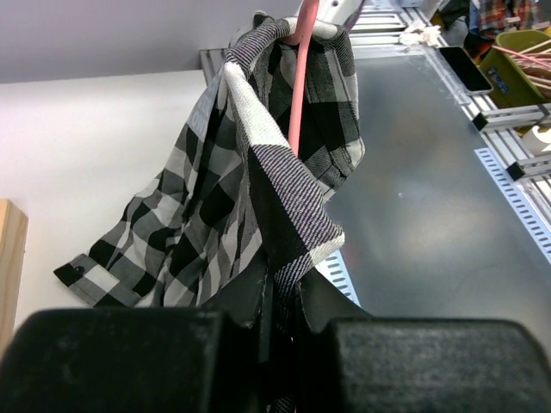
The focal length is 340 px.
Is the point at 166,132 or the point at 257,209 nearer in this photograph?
the point at 257,209

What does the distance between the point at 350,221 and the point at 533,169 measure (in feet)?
1.254

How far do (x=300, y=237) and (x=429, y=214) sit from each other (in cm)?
52.1

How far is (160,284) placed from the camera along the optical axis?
420 millimetres

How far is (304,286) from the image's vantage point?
93 millimetres

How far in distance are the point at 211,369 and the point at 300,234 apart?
67mm

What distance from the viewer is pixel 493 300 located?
1.627 feet

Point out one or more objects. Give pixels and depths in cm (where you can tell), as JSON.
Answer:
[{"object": "hanger", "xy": [297, 86]}, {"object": "shirt", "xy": [258, 172], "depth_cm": 10.9}]

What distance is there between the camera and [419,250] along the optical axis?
1.708 ft

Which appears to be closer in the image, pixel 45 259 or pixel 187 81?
pixel 45 259

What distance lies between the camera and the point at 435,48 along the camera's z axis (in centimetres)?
80.3

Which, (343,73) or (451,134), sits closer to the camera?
(343,73)

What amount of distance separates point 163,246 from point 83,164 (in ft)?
0.693

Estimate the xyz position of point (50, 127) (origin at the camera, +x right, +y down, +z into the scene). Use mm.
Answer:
(-372, -129, 539)

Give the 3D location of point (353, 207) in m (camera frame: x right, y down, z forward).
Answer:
(0.119, 0.001, 0.544)

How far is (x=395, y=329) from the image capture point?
0.033 metres

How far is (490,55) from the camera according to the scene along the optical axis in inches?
50.94

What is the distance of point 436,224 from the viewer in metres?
0.551
